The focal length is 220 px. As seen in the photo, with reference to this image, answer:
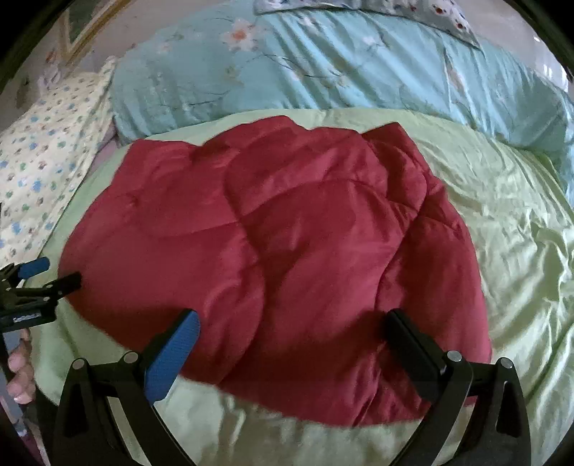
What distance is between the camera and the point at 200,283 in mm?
125

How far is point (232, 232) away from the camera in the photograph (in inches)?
5.81

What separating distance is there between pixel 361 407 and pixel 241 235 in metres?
0.129

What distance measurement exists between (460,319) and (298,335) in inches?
3.67

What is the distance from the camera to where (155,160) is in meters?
0.256

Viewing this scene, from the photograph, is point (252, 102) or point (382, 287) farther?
point (252, 102)

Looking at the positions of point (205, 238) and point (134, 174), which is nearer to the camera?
point (205, 238)

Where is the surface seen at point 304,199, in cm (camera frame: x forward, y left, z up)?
(15.6, -1.0, 3.2)

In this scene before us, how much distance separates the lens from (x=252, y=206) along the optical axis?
0.529 feet

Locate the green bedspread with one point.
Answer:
[501,221]

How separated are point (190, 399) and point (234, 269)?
0.143m

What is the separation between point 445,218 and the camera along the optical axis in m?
0.140

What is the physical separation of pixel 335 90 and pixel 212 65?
0.325 metres

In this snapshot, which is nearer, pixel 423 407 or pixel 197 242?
pixel 423 407

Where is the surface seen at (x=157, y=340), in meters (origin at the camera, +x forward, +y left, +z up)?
(0.075, 0.056, -0.040)

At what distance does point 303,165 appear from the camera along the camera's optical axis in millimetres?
178

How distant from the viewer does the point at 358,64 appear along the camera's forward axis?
0.366m

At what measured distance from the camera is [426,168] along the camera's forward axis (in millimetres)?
192
